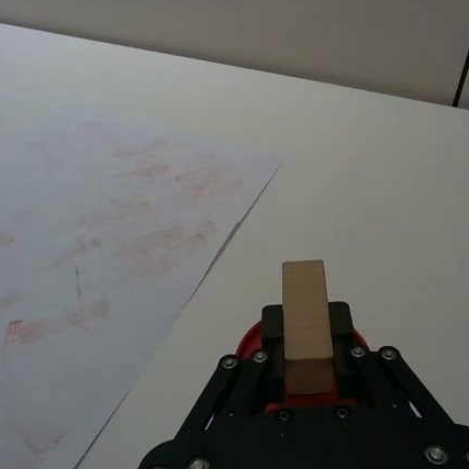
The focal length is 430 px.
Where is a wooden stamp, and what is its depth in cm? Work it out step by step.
Position in the image: (305, 321)
Opposite edges: (305, 260), (310, 394)
Apparent size = √((310 − 305)² + (394 − 260)²) = 134 px
Real size ≈ 5.3 cm
Depth = focal length × real size ÷ apparent size = 430 × 5.3 ÷ 134 = 17.0 cm
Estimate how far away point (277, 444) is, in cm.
10.3
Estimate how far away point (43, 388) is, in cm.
19.6
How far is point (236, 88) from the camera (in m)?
0.409
